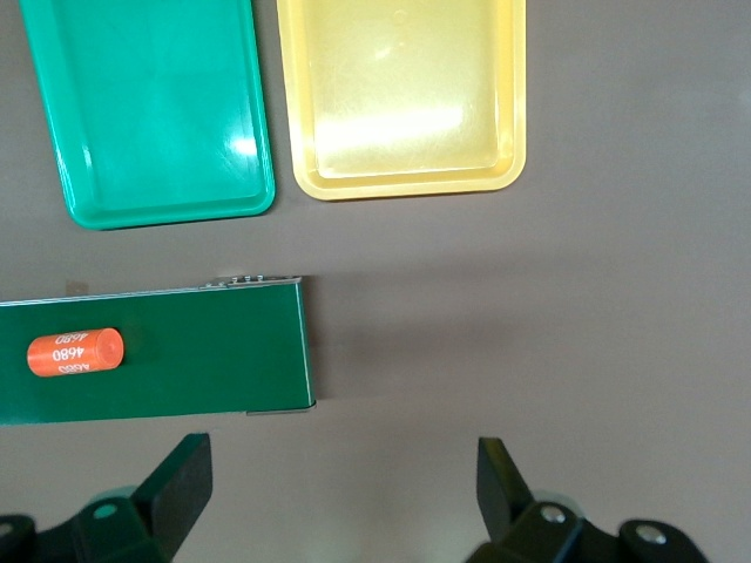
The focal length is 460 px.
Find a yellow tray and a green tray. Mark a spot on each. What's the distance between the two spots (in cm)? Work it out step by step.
Yellow tray: at (405, 181), depth ≈ 53.6 cm
Green tray: at (164, 210), depth ≈ 54.8 cm
Gap across the image ≈ 29.3 cm
Depth gap = 54.8 − 53.6 = 1.2 cm
Distance = √(gap across the image² + depth gap²) = √(29.3² + 1.2²) = 29.3 cm
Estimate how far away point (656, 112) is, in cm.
52.5
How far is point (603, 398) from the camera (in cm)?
59.6
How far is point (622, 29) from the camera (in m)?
0.508
